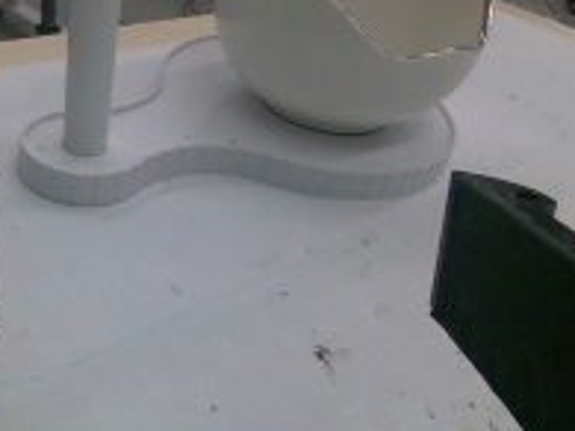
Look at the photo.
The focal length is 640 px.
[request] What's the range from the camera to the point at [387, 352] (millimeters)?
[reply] 242 millimetres
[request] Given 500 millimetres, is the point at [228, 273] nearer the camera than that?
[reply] Yes
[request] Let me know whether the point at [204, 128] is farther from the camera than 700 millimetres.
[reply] No
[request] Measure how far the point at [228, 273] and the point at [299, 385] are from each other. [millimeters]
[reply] 56 millimetres
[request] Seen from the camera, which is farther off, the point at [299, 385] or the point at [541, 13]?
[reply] The point at [541, 13]
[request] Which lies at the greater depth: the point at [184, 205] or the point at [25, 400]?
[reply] The point at [184, 205]
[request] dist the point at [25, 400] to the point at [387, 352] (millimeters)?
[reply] 128 millimetres
